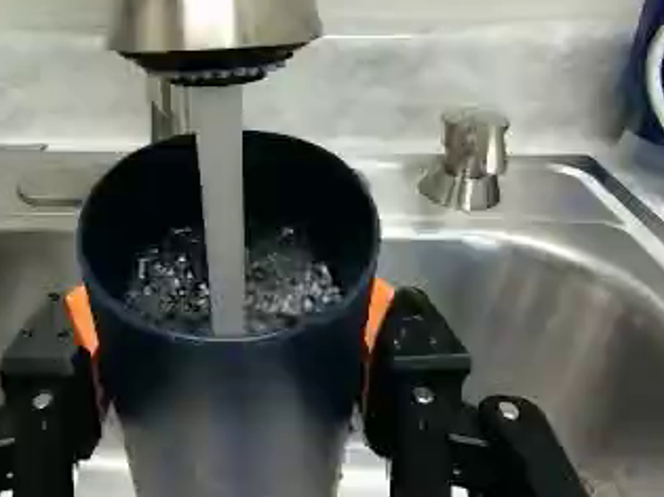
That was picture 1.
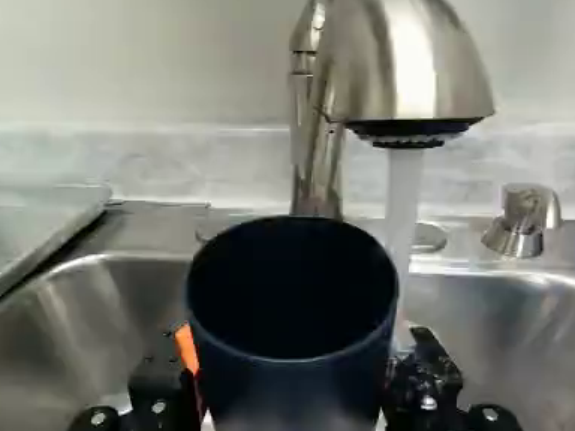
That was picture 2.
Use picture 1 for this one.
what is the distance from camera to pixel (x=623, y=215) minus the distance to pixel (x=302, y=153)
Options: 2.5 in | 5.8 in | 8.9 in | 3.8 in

8.9 in

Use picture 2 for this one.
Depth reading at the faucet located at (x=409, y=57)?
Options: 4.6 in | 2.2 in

4.6 in

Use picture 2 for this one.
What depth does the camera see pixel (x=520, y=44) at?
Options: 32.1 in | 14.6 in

14.6 in

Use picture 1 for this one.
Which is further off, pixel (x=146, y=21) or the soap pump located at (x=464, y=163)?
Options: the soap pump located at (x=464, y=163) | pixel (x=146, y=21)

the soap pump located at (x=464, y=163)

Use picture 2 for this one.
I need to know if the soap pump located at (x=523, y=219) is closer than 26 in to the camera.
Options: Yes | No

Yes

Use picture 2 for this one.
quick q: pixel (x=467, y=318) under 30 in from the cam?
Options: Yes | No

Yes

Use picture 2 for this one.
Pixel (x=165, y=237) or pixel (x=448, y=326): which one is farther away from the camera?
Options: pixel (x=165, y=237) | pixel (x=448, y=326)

pixel (x=165, y=237)

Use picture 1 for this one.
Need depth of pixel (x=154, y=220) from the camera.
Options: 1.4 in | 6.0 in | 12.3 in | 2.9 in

6.0 in

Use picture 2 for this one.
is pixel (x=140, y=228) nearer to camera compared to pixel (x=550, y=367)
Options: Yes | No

No

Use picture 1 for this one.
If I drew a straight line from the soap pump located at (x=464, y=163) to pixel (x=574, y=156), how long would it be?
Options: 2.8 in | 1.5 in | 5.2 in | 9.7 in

5.2 in

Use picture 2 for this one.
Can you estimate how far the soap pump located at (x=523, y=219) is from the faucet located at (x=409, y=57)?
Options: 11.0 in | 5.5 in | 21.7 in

11.0 in

